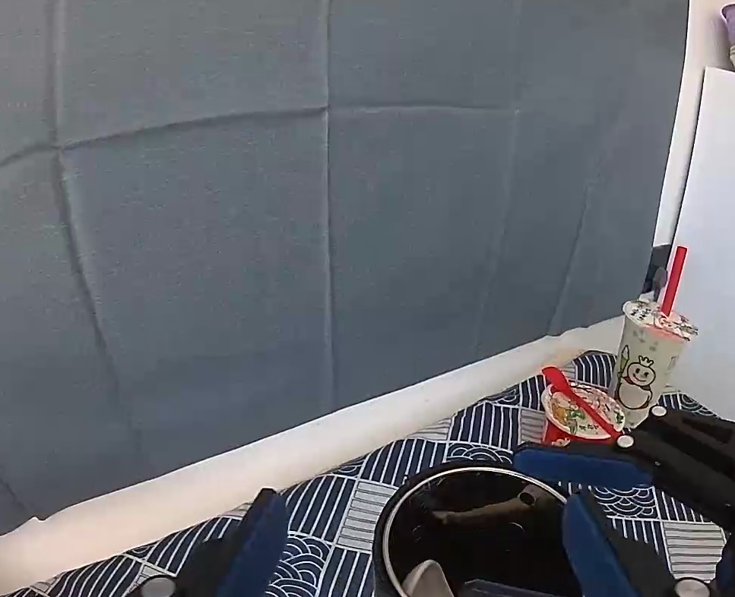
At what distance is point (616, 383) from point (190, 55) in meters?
0.53

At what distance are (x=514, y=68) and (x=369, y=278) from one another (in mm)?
259

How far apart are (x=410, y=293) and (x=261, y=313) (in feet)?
0.50

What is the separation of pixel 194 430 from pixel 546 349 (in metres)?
0.47

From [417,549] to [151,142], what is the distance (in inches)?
12.09

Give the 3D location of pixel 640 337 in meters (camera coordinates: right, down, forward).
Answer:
(0.283, 0.033, 0.430)

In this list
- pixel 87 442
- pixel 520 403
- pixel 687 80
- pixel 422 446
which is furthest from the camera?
pixel 687 80

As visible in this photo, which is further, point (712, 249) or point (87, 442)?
point (712, 249)

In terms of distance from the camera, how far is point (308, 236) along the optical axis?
0.39 metres

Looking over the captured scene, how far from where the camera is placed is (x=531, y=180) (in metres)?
0.49

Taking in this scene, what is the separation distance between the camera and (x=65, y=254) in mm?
287

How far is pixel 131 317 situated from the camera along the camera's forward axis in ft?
1.09

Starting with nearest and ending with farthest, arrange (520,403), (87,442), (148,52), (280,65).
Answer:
(148,52)
(280,65)
(87,442)
(520,403)

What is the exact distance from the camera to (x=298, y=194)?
0.37 m

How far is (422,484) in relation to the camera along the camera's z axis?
0.21 m

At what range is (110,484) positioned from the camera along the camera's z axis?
370 mm

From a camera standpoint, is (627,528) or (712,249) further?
(712,249)

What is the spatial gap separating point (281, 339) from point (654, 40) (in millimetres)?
629

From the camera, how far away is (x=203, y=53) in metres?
0.29

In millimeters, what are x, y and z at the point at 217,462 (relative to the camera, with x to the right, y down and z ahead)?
(-150, 154, 420)

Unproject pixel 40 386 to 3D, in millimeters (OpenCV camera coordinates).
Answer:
(-265, 56, 305)

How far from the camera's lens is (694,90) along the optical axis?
59.4cm

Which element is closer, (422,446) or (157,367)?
(157,367)
